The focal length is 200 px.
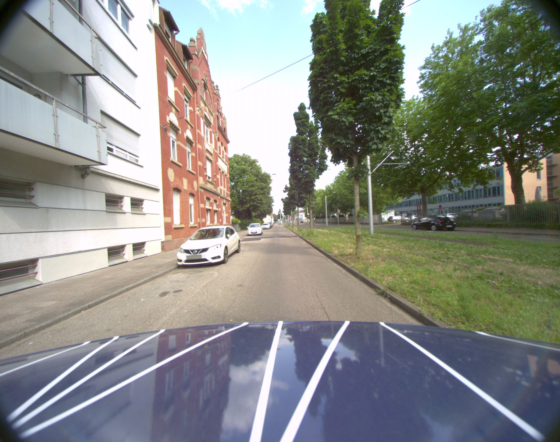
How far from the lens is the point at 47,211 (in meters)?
5.55

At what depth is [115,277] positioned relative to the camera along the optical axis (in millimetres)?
6375

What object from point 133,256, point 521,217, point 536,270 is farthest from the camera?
point 521,217

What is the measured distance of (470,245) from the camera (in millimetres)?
9633

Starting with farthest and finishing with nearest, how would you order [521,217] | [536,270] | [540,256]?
[521,217]
[540,256]
[536,270]

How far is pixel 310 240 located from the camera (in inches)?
580

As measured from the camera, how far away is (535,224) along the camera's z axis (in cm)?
1499

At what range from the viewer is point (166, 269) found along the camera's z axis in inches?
292

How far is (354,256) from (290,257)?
285 centimetres

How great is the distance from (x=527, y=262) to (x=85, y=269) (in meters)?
13.8

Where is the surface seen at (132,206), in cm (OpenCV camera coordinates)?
(-687, -75, 908)

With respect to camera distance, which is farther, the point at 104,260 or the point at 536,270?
the point at 104,260

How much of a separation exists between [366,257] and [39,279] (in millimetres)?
9479

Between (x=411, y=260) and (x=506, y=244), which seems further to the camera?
(x=506, y=244)

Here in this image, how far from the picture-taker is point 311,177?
610 inches

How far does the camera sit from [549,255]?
21.4ft

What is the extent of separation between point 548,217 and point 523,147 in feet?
24.5

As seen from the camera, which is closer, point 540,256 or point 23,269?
point 23,269

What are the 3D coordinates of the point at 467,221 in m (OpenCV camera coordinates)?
(19.84, -0.18, 20.94)

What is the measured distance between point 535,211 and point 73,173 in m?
28.3

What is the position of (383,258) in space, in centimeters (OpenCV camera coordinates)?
(378, 132, 727)

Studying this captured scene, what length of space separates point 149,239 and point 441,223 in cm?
2321

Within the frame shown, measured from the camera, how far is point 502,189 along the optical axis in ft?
118
